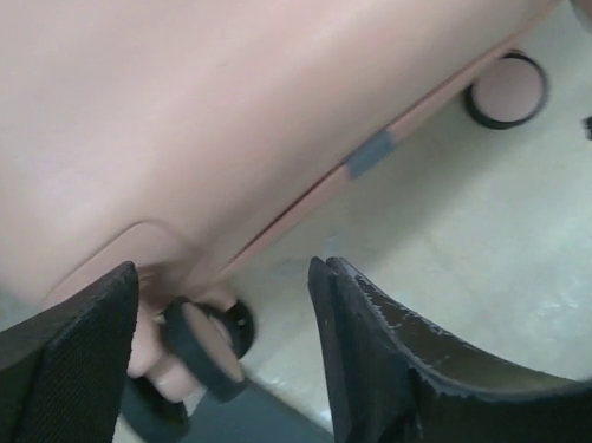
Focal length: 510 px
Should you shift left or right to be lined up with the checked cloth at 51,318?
not in frame
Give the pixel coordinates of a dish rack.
not in frame
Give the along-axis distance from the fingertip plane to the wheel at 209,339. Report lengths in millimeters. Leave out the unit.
26
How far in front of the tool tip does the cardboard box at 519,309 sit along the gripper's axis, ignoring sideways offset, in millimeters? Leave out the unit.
no cardboard box in view
